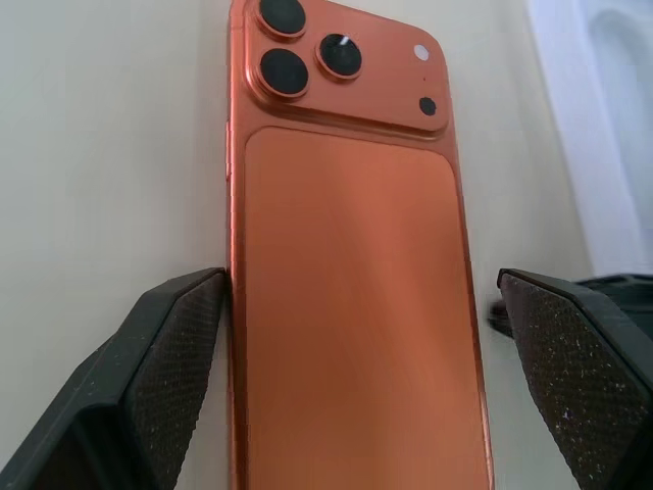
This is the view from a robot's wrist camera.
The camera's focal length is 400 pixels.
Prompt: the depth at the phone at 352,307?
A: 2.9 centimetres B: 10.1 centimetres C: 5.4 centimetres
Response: B

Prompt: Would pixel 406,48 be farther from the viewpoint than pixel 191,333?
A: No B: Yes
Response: B

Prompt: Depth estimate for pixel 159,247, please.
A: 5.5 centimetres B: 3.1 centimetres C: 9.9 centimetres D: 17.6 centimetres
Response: C

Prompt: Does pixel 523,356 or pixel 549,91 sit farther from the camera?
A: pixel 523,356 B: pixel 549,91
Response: B

